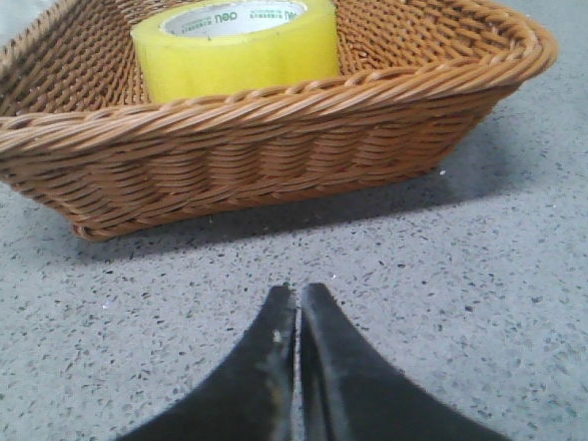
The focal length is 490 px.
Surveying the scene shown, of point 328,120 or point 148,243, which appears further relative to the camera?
point 148,243

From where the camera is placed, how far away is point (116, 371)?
0.551 feet

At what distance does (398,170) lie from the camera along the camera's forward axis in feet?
0.716

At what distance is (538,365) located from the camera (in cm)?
15.4

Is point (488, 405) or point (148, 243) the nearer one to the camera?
point (488, 405)

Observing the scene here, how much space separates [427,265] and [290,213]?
66 mm

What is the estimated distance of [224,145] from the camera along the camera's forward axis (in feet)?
0.570

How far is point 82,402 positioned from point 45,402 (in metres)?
0.013

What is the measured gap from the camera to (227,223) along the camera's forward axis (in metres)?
0.226

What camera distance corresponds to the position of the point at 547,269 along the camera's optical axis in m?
0.186

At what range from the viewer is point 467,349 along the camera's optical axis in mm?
161

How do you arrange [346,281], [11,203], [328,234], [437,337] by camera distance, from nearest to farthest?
[437,337]
[346,281]
[328,234]
[11,203]

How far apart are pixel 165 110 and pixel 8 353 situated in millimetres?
104

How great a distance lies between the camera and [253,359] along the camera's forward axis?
79 mm

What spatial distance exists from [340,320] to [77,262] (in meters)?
0.159

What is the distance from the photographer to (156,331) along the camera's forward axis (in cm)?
17.9

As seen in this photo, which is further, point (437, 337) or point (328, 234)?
point (328, 234)

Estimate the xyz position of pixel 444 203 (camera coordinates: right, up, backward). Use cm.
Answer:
(6.8, 0.8, -22.3)

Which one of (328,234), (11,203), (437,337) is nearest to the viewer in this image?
(437,337)

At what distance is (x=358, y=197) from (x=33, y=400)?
15.0 cm

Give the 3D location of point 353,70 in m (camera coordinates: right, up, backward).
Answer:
(0.041, 0.103, -0.336)

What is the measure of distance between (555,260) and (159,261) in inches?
6.20

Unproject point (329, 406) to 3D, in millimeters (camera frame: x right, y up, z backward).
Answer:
(5, -24, -65)
